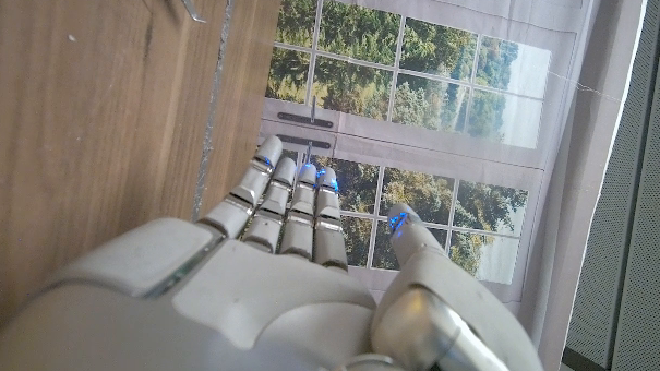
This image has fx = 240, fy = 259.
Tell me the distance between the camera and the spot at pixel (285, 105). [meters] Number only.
0.561

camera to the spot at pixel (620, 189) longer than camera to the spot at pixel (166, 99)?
yes

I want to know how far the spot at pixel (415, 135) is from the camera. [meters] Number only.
0.593

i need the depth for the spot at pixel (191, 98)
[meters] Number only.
0.242

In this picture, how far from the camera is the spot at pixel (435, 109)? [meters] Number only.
0.597

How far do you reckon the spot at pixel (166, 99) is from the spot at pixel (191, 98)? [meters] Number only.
0.041

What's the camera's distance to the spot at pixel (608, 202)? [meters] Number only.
1.045

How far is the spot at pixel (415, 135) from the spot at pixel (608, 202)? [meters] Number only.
1.126

